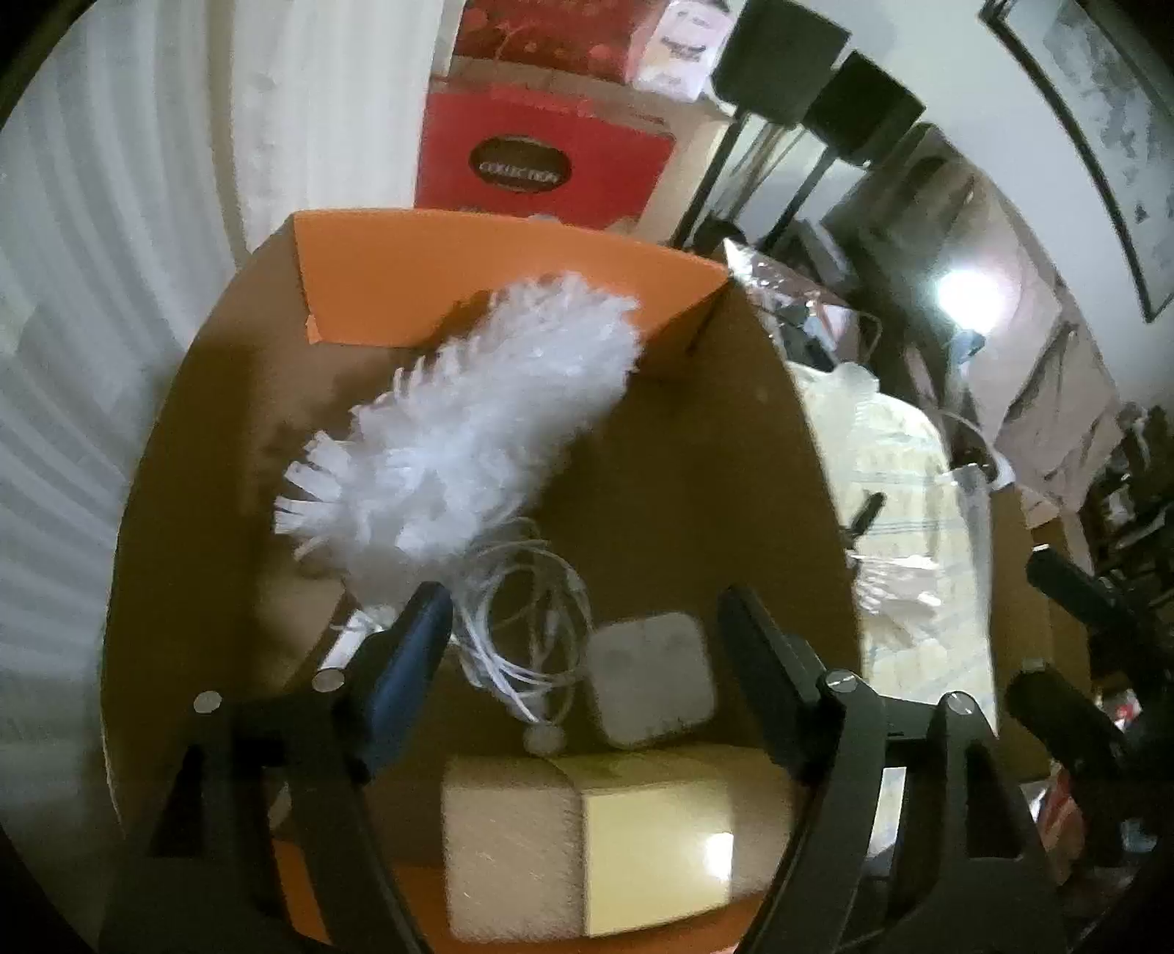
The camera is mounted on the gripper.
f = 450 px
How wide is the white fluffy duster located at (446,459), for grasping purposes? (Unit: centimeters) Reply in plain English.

To fit around the white fluffy duster located at (446,459), the fingers should spread 7.0 centimetres.

